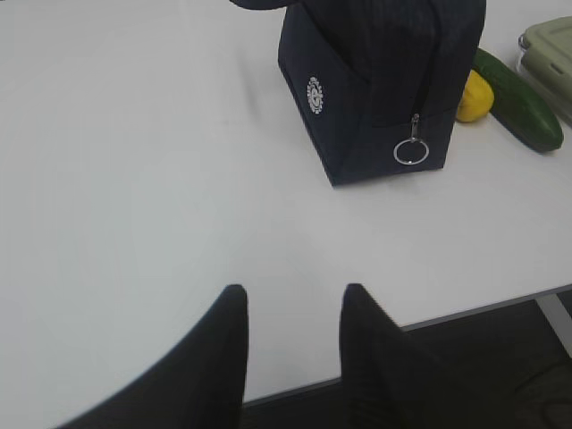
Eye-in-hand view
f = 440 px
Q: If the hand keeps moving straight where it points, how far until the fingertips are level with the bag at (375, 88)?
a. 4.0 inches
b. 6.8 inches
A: b
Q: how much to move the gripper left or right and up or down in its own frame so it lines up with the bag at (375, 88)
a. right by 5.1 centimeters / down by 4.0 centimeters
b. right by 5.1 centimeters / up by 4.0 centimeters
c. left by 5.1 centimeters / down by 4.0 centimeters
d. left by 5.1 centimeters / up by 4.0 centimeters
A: b
